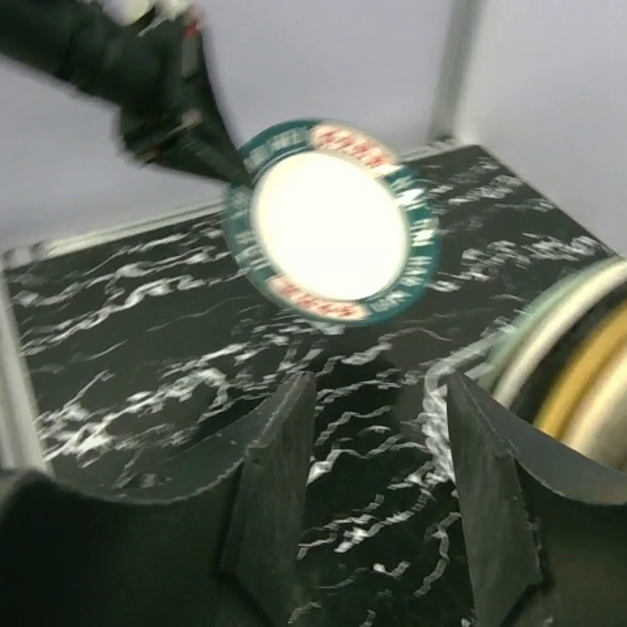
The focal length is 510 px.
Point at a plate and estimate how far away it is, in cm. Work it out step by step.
Location: (332, 235)
Endpoints: (228, 189), (436, 257)
Apparent size = √((436 - 228)² + (257 - 189)²) = 219 px
True size ≈ 19.1 cm
Depth = focal length · true size / apparent size = 510 · 19.1 / 219 = 44.5 cm
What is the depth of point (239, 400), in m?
0.49
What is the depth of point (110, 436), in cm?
45.0
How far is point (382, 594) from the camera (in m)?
0.39
